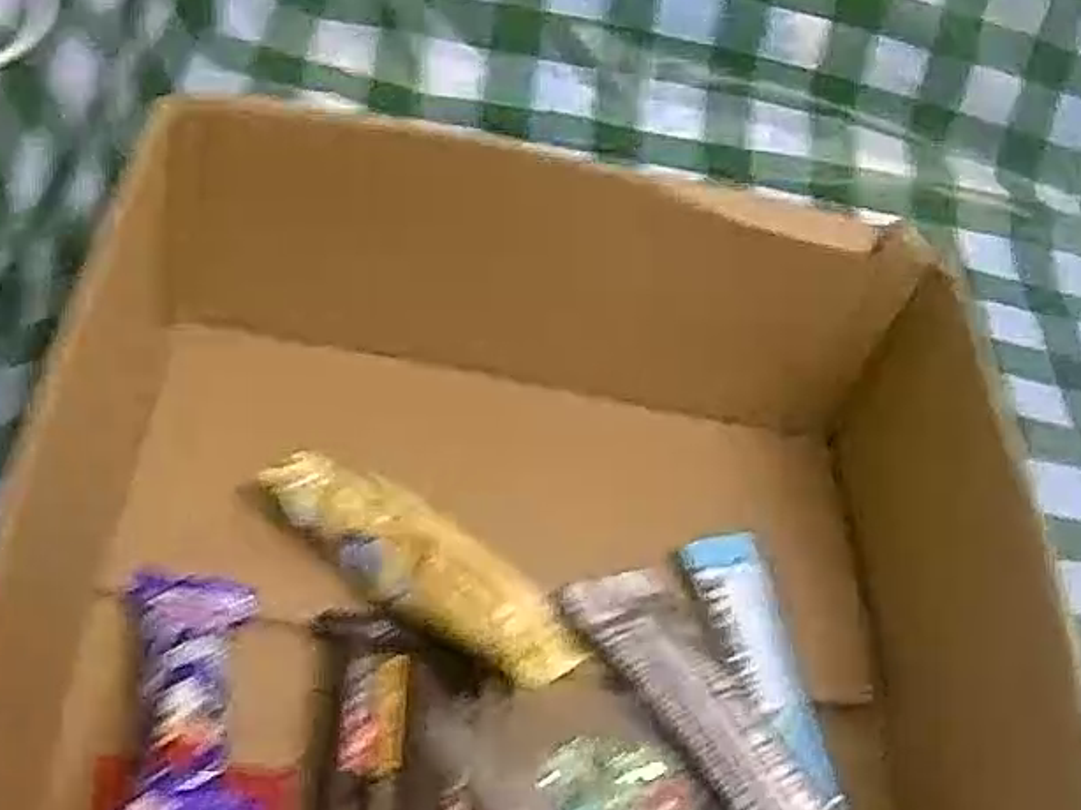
Query: To find the purple bar near (185, 712) in the image after spotting the yellow packet near (428, 564), should I look right or left?
Result: left
Query: Does dragging the purple bar near (185, 712) rightward take it away from the middle of the image?
Result: no
